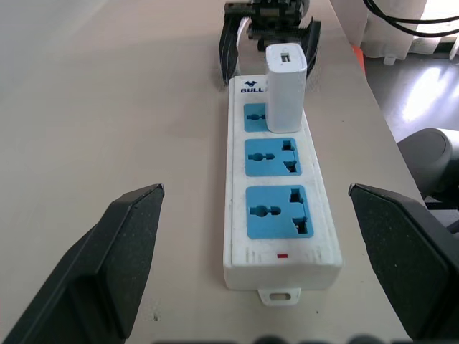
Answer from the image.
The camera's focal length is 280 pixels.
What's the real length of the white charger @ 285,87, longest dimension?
around 0.055 meters
